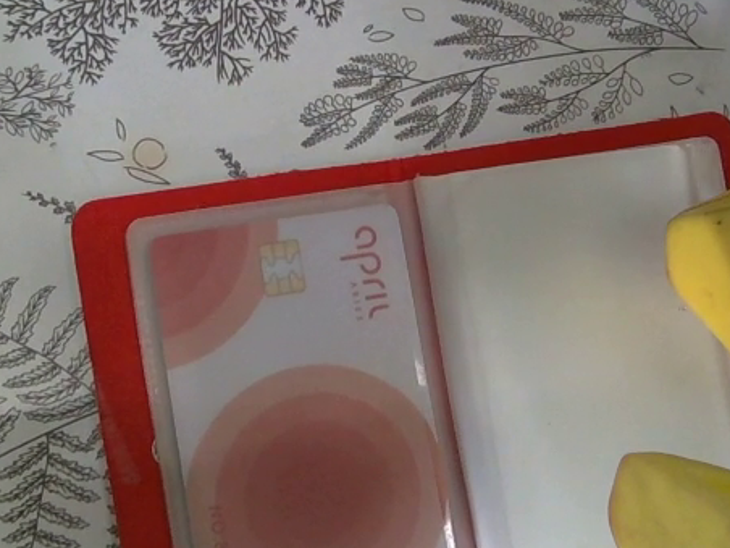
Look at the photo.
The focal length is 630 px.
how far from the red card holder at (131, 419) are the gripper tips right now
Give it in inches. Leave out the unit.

2.1

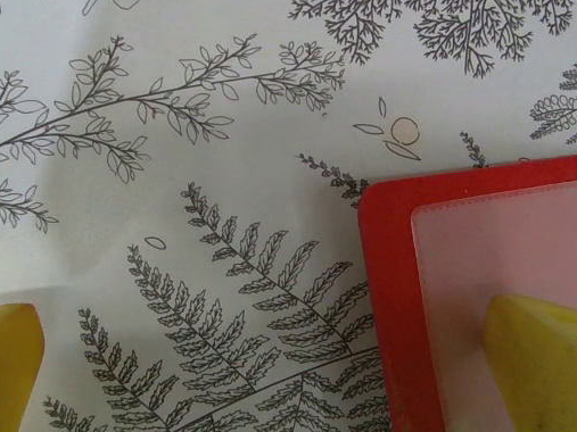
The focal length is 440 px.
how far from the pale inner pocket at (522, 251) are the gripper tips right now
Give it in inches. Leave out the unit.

2.7

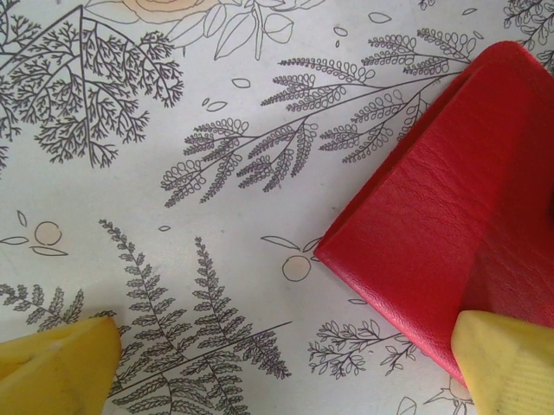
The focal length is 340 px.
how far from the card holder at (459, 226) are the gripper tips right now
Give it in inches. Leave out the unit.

2.2

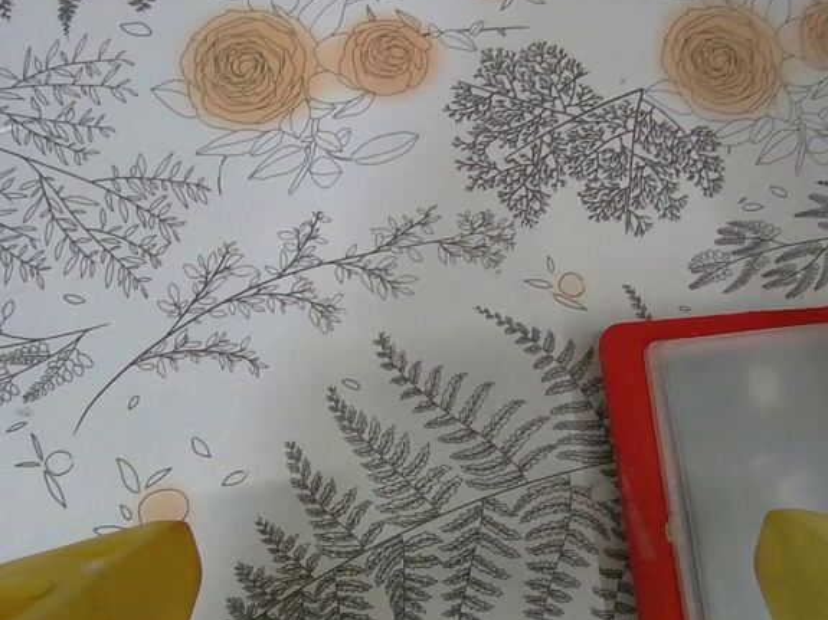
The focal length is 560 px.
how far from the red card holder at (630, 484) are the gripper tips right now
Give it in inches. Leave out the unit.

2.4

